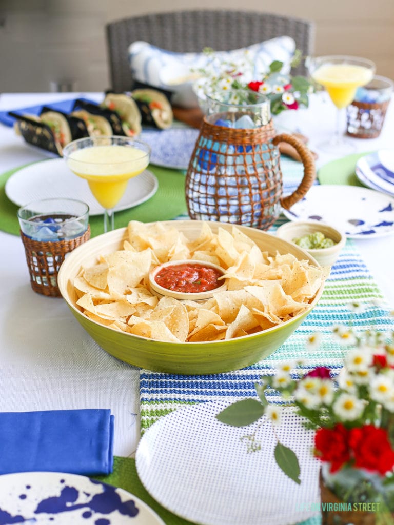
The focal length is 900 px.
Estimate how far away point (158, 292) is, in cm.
132.7
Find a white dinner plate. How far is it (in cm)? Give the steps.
Pixel: (72, 186)
Edge pixels: (6, 181), (155, 192)
Apparent span = sqrt((155 - 6)^2 + (192 - 181)^2) = 149 px
True span: about 29.3 cm
Depth = focal length * true span / apparent span = 900 * 29.3 / 149 = 177.0 cm
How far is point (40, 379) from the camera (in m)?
1.282
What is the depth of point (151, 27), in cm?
252.1
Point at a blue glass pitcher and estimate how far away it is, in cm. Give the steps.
Pixel: (241, 167)
Edge pixels: (239, 223), (244, 105)
Apparent span = sqrt((244 - 239)^2 + (223 - 105)^2) = 118 px
True span: about 20.1 cm
Depth = focal length * true span / apparent span = 900 * 20.1 / 118 = 153.3 cm
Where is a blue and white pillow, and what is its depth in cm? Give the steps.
Pixel: (183, 64)
Edge pixels: (133, 72), (292, 53)
Apparent span = sqrt((292 - 133)^2 + (72 - 53)^2) = 160 px
True span: about 39.4 cm
Depth = focal length * true span / apparent span = 900 * 39.4 / 160 = 221.6 cm
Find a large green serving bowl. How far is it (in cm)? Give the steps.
Pixel: (179, 350)
Edge pixels: (62, 294), (295, 327)
Apparent span = sqrt((295 - 62)^2 + (327 - 294)^2) = 235 px
True span: about 32.9 cm
Depth = focal length * true span / apparent span = 900 * 32.9 / 235 = 126.0 cm
